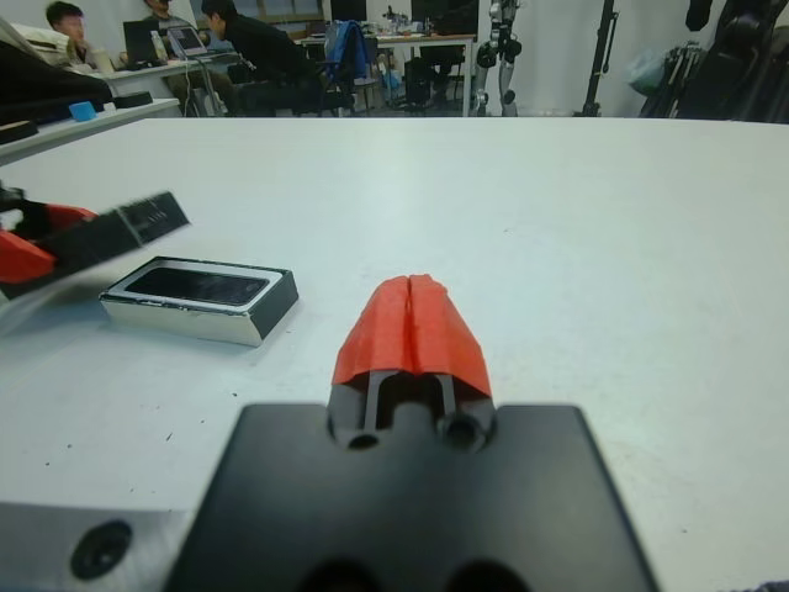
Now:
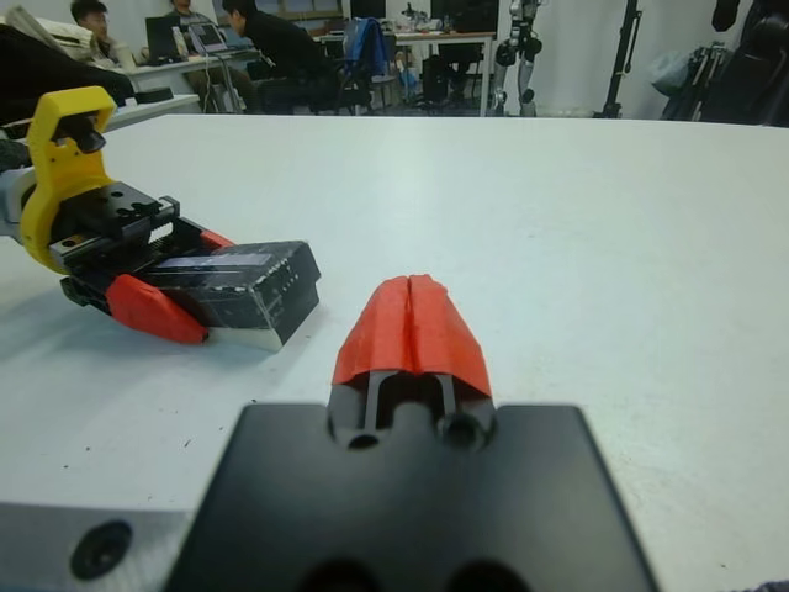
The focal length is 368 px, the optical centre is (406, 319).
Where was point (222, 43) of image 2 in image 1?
[202, 47]
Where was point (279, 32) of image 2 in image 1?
[259, 35]
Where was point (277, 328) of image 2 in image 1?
[257, 324]
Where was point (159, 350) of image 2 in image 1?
[140, 349]
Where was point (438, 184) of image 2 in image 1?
[419, 182]
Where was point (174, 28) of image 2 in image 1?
[153, 33]
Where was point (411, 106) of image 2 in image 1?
[394, 108]
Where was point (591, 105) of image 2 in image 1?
[570, 105]
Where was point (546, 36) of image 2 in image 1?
[526, 38]
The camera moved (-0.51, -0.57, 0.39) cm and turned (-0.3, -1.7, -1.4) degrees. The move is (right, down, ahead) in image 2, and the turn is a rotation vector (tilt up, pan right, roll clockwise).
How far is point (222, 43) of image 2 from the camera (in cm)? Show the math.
In image 1: (202, 47)
Lens distortion: small
Without the rotation = (202, 47) rotated by (0.3, 1.7, 1.4) degrees = (222, 44)
Parallax in y = 44 − 43 = 1 px, too small to triangulate
Depth by eye ≈ 215.9 cm
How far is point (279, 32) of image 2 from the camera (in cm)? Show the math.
In image 1: (259, 35)
Lens distortion: small
Without the rotation = (259, 35) rotated by (0.3, 1.7, 1.4) degrees = (278, 32)
Parallax in x = 278 − 279 = -1 px, too small to triangulate
Depth by eye ≈ 188.2 cm
